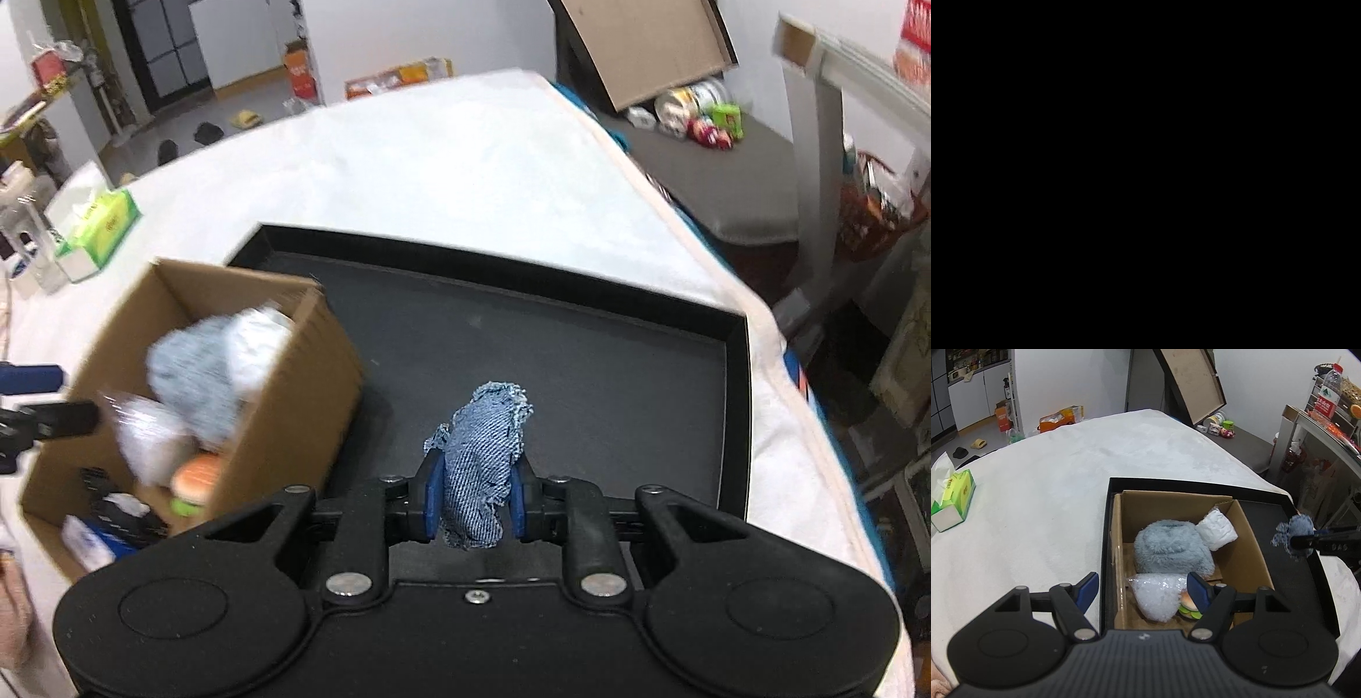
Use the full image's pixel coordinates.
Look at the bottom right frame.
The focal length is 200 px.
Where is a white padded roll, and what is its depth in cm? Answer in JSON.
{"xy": [1217, 530], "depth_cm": 22.5}
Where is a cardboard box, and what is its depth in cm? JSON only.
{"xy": [1250, 534], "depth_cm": 21.1}
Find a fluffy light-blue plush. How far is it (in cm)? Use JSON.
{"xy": [1169, 547], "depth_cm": 20.7}
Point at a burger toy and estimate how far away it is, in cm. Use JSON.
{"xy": [1189, 608], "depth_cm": 20.8}
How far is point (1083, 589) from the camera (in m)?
0.107
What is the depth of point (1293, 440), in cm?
64.2
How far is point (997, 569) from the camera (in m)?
0.248
